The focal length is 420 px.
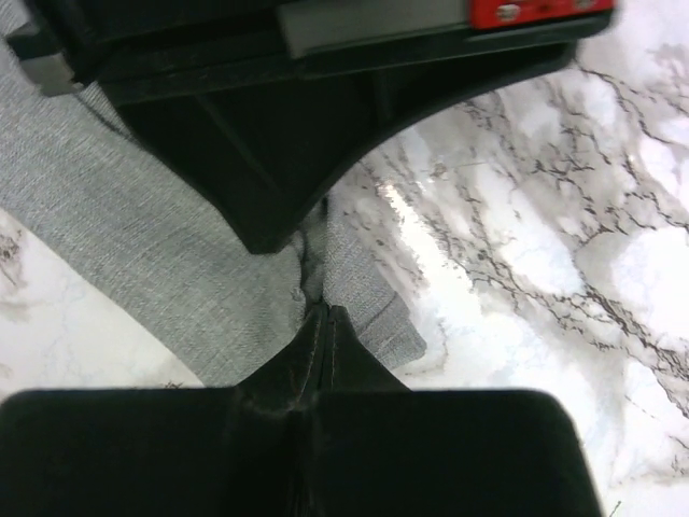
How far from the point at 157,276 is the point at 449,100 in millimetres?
115

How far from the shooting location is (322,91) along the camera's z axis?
3.93 inches

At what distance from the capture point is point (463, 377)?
0.642 feet

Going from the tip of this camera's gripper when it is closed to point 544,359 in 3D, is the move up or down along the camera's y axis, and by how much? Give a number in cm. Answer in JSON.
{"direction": "down", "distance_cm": 2.6}

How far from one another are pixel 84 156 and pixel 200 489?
0.15 m

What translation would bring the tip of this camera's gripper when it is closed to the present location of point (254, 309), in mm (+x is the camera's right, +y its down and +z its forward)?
(-27, -2, 4)

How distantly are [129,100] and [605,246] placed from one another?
0.19 metres

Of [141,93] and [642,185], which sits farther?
[642,185]

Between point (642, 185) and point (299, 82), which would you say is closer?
point (299, 82)

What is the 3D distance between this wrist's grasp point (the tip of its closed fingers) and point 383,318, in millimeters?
22

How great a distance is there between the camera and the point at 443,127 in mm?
170

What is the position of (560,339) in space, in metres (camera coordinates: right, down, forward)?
(0.099, 0.037, 0.195)

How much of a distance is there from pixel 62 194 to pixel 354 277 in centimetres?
10.8

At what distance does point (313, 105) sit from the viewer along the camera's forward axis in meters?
0.10

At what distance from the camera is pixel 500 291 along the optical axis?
188 mm

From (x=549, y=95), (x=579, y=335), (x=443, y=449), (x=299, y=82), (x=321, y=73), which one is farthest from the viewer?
(x=579, y=335)

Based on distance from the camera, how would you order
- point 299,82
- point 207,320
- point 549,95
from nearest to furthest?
1. point 299,82
2. point 207,320
3. point 549,95

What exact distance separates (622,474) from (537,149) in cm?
17.3

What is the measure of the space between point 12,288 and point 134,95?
132 mm

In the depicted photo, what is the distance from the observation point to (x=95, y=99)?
152 mm

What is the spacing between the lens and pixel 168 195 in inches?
6.08

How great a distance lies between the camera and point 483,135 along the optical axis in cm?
17.2

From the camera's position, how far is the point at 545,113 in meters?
0.17

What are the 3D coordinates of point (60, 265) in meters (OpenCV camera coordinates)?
(-0.118, 0.002, 0.172)

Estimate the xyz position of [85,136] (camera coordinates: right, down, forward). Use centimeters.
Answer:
(-9.4, -4.5, 15.0)

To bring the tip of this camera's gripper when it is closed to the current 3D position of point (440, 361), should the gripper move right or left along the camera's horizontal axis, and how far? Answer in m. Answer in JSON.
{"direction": "right", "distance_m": 0.049}

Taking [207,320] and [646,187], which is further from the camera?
[646,187]
